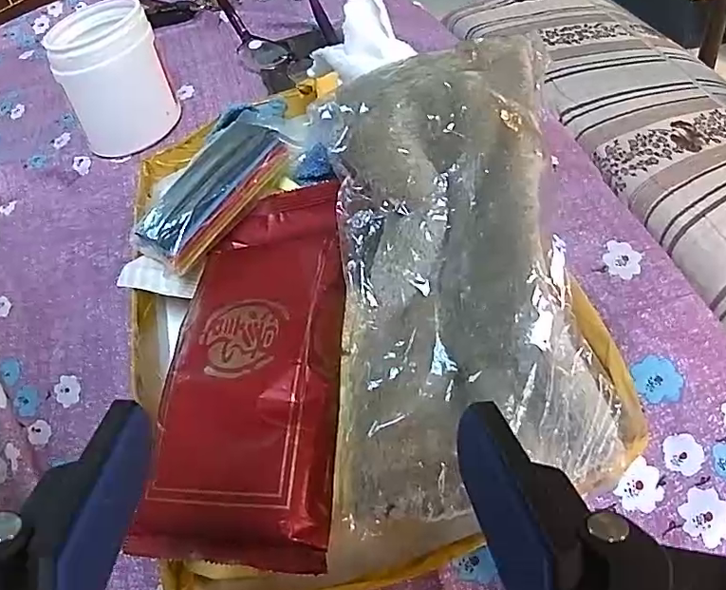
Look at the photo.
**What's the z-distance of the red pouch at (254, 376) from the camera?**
around 20.9 centimeters

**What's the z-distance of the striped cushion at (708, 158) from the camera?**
around 53.7 centimeters

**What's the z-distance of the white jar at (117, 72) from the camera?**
around 37.3 centimeters

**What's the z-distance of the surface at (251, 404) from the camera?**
around 20.3 centimeters

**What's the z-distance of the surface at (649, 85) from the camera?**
around 64.0 centimeters

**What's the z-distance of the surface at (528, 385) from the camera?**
around 17.2 centimeters

